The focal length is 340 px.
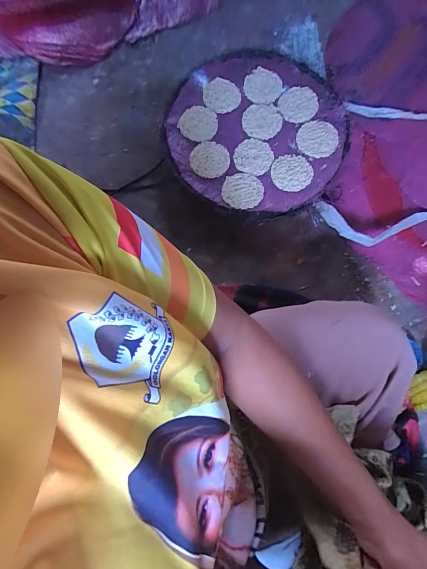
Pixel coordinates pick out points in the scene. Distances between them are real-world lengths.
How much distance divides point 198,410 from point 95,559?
0.107 m

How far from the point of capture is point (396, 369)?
0.398 meters

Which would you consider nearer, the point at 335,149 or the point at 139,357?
the point at 139,357

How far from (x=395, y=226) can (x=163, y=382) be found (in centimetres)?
55.3

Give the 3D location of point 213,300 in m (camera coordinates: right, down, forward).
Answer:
(0.000, 0.015, 0.326)

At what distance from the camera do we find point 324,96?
2.337ft

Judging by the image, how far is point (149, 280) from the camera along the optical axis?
26.5 cm

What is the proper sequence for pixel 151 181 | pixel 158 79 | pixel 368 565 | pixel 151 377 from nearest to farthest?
pixel 151 377, pixel 368 565, pixel 151 181, pixel 158 79

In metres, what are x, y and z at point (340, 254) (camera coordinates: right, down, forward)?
(0.244, -0.058, 0.656)

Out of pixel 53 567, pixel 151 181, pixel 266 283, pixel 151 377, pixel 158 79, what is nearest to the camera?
pixel 53 567

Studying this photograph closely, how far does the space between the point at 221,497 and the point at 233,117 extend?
67.2 centimetres

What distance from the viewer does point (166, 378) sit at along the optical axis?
24.9 centimetres

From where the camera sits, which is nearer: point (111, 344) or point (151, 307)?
point (111, 344)

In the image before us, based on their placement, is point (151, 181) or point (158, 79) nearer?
point (151, 181)

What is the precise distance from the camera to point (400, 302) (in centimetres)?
62.9

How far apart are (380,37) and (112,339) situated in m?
0.934

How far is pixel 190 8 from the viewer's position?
777 millimetres

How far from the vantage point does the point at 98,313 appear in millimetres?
208

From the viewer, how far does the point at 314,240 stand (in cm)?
66.4

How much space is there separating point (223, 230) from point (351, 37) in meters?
0.569

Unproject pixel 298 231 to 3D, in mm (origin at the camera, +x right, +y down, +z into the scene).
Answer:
(165, -103, 667)

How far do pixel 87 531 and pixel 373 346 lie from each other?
0.335 meters

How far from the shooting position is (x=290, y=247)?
2.163 ft
